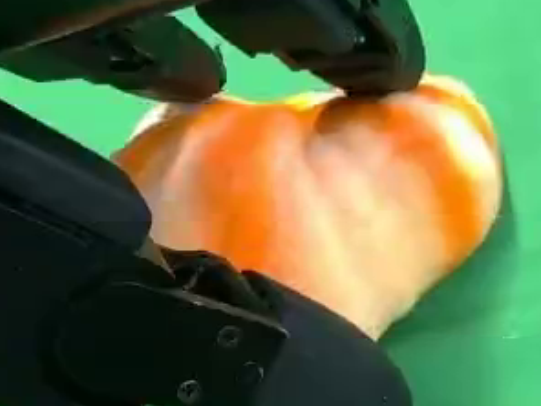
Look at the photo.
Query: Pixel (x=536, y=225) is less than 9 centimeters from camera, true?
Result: No
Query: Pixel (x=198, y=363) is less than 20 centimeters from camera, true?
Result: Yes
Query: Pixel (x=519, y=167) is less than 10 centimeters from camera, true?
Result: No
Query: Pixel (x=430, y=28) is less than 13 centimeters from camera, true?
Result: No
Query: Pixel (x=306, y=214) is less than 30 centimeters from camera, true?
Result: Yes
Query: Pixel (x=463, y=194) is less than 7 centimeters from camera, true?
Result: No
